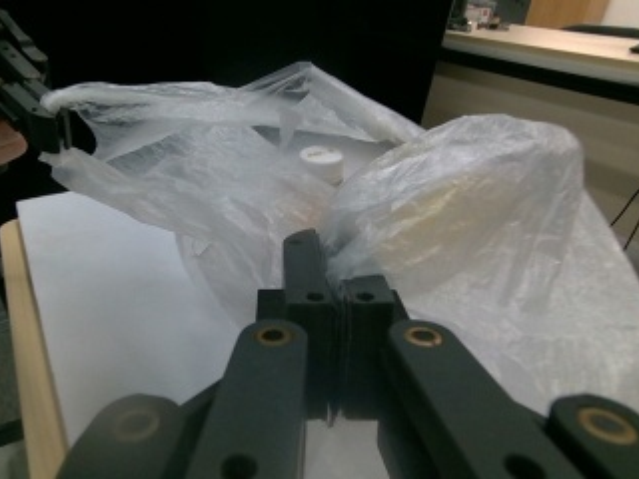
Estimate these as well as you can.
For this image, determine the depth of the spot at (600,156). (Unit: cm) Roughly is fine. Number only. Answer: 143
From where this photo was taken, how far away is the spot at (134,366)? (Unit: cm) Roughly is fine. Number only. Answer: 33
Could you estimate how far the spot at (514,48) is from the camera? (Unit: cm) Roughly is fine. Number only. Answer: 141
